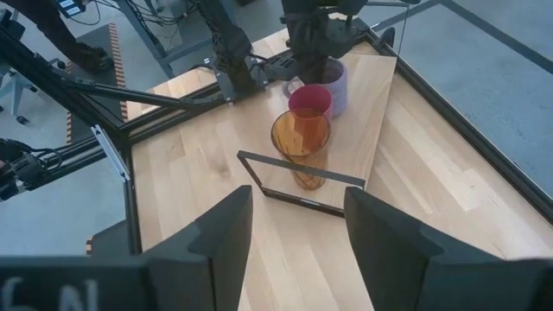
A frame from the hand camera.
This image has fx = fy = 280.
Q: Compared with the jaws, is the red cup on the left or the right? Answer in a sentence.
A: In the photo, the red cup is found to the right of the gripper.
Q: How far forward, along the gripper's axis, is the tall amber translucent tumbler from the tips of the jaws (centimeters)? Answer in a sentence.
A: Projected onto the approach axis, the distance from the fingertips to the tall amber translucent tumbler comes to 37.9 centimetres.
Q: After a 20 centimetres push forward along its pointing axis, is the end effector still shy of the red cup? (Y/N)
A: Y
